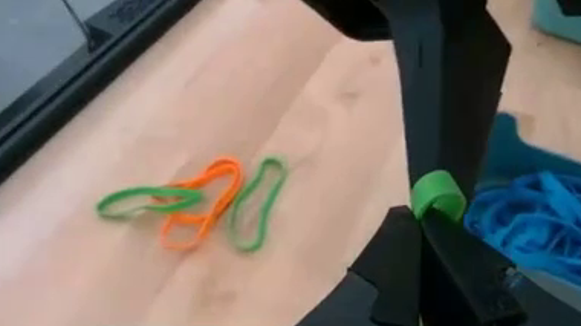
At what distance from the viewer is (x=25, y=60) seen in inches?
78.03

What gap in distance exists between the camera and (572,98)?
14.88 inches

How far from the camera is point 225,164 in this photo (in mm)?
378

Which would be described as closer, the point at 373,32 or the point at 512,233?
the point at 373,32

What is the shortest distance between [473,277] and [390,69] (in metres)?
0.38

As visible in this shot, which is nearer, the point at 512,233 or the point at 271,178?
the point at 512,233

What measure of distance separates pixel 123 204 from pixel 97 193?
0.94 inches

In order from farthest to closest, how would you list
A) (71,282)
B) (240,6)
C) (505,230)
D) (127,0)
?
(127,0) > (240,6) > (71,282) > (505,230)

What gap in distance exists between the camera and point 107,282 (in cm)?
33.5

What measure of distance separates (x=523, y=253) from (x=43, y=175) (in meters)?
0.34

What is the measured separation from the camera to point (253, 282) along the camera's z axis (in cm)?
31.9

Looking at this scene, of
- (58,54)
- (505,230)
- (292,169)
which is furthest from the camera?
(58,54)

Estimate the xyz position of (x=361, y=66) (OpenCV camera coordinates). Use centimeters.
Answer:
(6.4, -8.5, 43.3)

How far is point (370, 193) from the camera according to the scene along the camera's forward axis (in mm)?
348

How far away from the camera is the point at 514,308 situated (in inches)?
2.37

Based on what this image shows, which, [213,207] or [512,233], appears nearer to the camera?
[512,233]

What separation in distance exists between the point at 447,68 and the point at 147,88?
37.2cm

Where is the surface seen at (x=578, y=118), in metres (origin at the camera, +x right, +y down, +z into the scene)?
(0.230, -0.035, 0.364)

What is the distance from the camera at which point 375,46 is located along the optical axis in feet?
1.47

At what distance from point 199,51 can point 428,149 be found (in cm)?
39.2

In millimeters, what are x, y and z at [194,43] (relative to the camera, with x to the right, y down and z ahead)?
(-87, -112, 479)

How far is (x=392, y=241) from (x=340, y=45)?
39.0 cm

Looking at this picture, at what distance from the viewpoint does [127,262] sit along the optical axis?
0.34 metres
